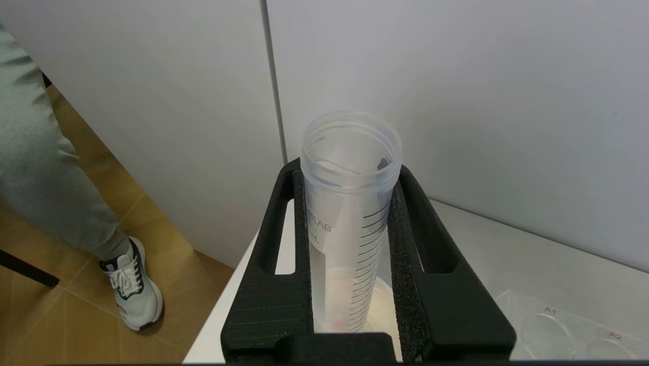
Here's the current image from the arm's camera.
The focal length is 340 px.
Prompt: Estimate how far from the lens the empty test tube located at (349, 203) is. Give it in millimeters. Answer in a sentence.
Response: From the lens, the empty test tube located at (349, 203) is about 108 millimeters away.

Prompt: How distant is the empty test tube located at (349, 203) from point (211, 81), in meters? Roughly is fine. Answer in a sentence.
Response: The empty test tube located at (349, 203) lies at a distance from point (211, 81) of about 0.29 meters.

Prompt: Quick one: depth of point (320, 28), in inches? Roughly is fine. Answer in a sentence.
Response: Point (320, 28) appears at a camera distance of 10 inches.

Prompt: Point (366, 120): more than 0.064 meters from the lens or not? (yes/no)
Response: Yes.

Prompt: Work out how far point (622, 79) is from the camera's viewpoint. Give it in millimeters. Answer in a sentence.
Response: The z-distance from the camera to point (622, 79) is 195 millimeters.

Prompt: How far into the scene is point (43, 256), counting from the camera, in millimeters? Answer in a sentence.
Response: From where the picture was taken, point (43, 256) is about 1133 millimeters away.

